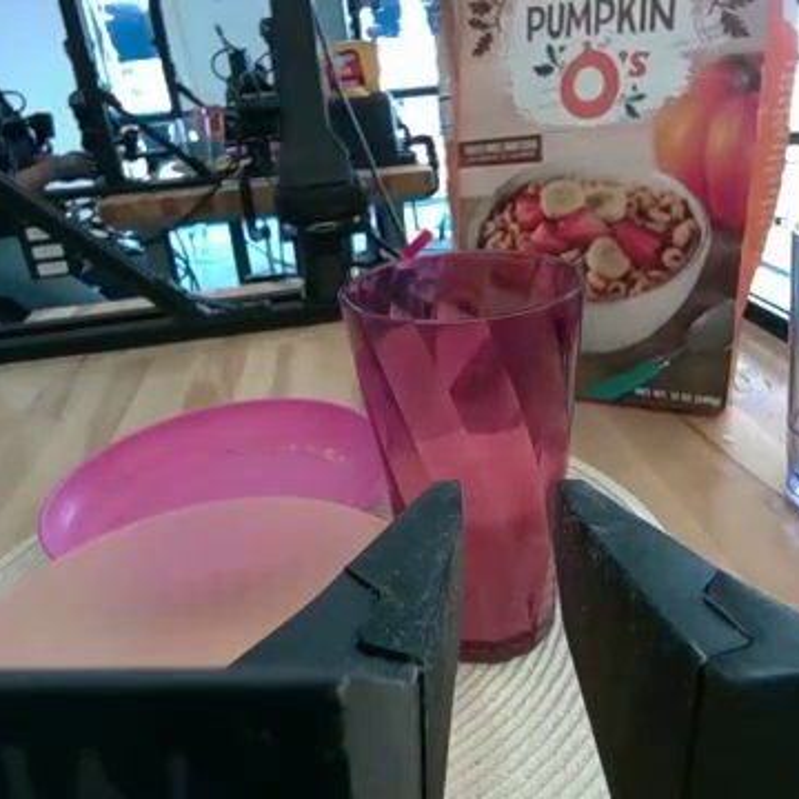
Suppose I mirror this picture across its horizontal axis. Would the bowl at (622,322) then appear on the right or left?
right

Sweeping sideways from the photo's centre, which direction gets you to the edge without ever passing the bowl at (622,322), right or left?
left

